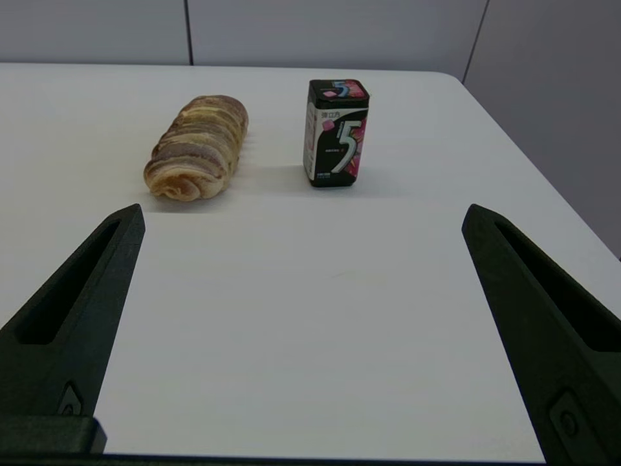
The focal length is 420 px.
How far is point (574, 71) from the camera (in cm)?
63.6
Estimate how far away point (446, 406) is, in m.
0.21
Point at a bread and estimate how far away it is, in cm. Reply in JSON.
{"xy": [195, 156], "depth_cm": 32.0}
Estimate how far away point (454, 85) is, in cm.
56.8
